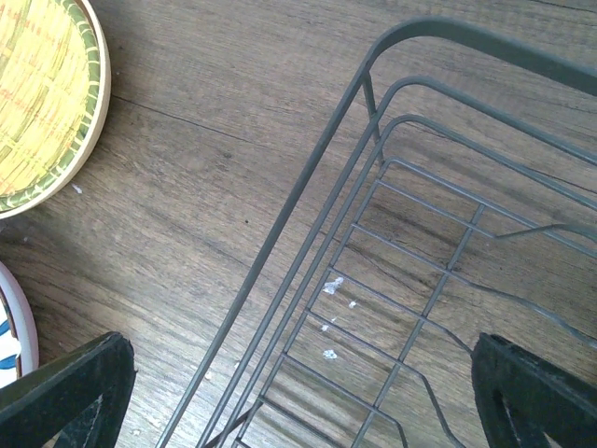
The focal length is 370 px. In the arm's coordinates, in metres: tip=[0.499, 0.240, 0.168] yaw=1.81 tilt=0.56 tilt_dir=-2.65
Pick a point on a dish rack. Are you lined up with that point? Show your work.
Dish rack: at (576, 237)
Spot straight below the gripper: (336, 298)
Error right in the image ≈ 0.144 m
Error up in the image ≈ 0.039 m
Image right, in the arm's axes = (cos(yaw), sin(yaw)) = (cos(1.81), sin(1.81)) = (-0.237, 0.972)
Image up, in the arm's axes = (-sin(yaw), cos(yaw)) = (-0.972, -0.237)
Move = error right × image right + error up × image up = 0.144 × (-0.237, 0.972) + 0.039 × (-0.972, -0.237) = (-0.072, 0.131) m
New position = tip + move = (0.499, 0.240) + (-0.072, 0.131) = (0.427, 0.371) m
Length of the move = √((-0.072)² + 0.131²) = 0.149 m
Lined up (within 0.02 m)? 0.149 ≥ 0.02, so no
